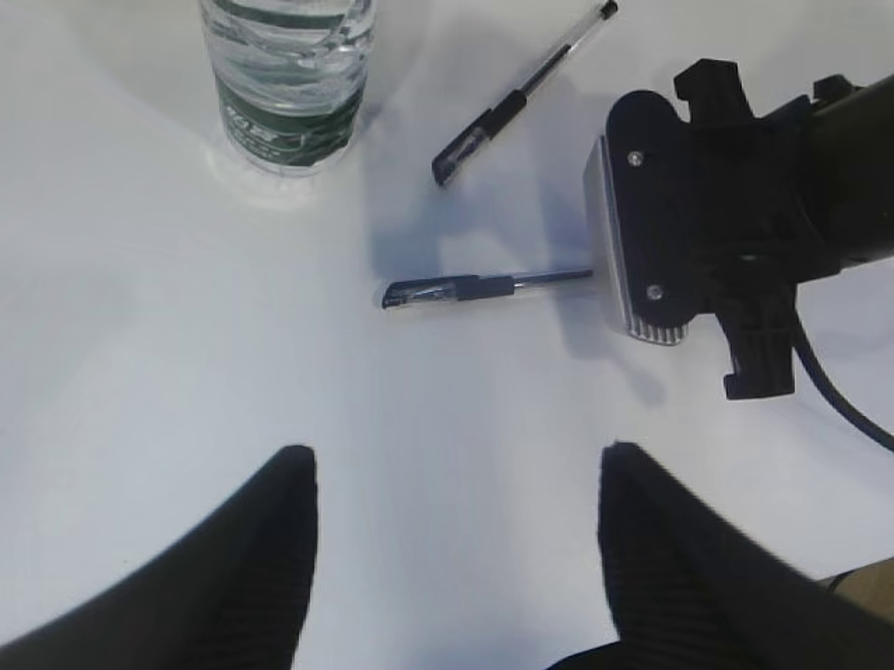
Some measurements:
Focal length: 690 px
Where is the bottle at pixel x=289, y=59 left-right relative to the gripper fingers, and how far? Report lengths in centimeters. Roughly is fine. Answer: Approximately 6 cm left.
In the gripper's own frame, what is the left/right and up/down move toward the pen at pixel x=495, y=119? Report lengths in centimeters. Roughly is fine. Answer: The gripper should go 2 cm right and 4 cm up.
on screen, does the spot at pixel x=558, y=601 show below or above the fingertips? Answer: In the photo, the spot at pixel x=558, y=601 is below the fingertips.
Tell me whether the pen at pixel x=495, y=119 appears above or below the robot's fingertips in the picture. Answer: The pen at pixel x=495, y=119 appears above the robot's fingertips in the picture.
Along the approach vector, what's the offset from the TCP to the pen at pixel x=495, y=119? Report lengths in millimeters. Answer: The pen at pixel x=495, y=119: 273 mm.
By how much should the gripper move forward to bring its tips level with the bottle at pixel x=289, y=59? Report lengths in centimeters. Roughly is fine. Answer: Approx. 15 cm.
